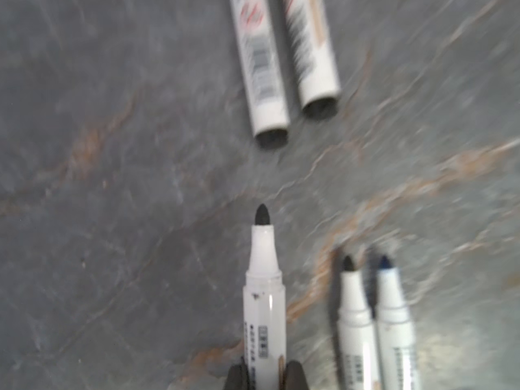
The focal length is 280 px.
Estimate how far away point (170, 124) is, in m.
0.118
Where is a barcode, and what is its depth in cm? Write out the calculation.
Location: (258, 45)
Edges: (257, 35), (266, 99)
Span in the image = sqrt((266 - 257)**2 + (99 - 35)**2) = 65 px
Physical span ~ 2.3 cm
Depth = focal length * physical span / span in the image = 280 * 2.3 / 65 = 9.9 cm
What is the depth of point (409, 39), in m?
0.115
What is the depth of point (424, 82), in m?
0.115
